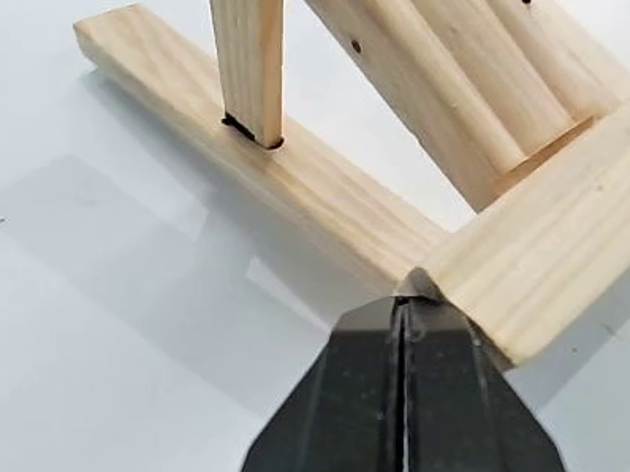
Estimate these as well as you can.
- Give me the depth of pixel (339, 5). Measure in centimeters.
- 11.8 centimeters
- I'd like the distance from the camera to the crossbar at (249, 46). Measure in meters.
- 0.175 meters
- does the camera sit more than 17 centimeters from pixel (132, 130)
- yes
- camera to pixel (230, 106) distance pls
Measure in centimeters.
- 21.3 centimeters
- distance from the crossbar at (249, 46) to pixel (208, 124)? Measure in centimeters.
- 5.4 centimeters
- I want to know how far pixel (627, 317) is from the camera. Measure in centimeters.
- 22.1 centimeters
